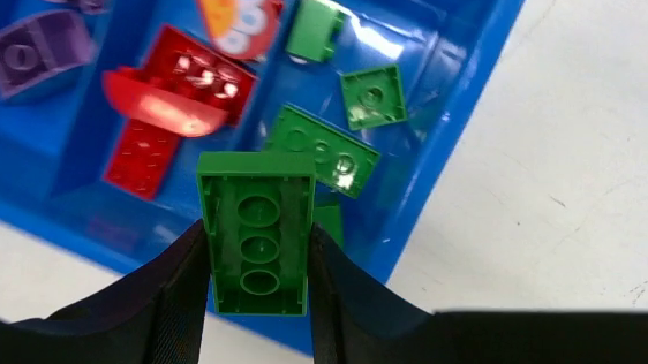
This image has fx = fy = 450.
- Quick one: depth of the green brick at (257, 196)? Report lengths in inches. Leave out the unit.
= 5.1
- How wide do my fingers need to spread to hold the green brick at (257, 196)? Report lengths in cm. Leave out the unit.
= 3.0
